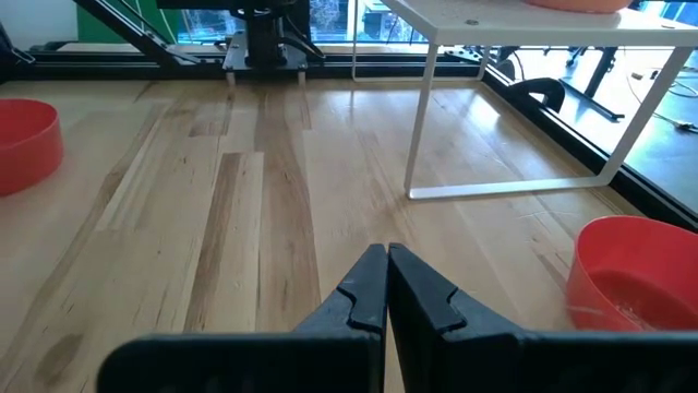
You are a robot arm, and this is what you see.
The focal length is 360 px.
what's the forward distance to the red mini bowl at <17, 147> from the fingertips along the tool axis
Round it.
Looks like 20 cm.
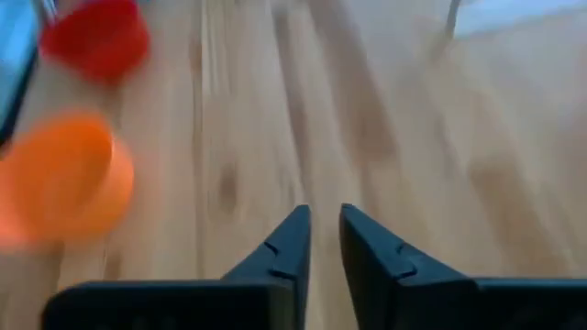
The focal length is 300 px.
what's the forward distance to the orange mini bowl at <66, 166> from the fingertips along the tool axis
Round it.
Looks like 18 cm.
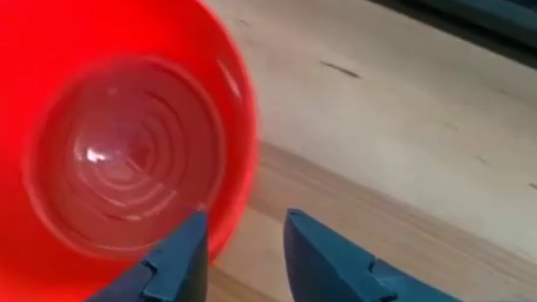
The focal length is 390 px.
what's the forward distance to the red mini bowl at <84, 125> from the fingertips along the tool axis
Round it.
Looks like 7 cm.
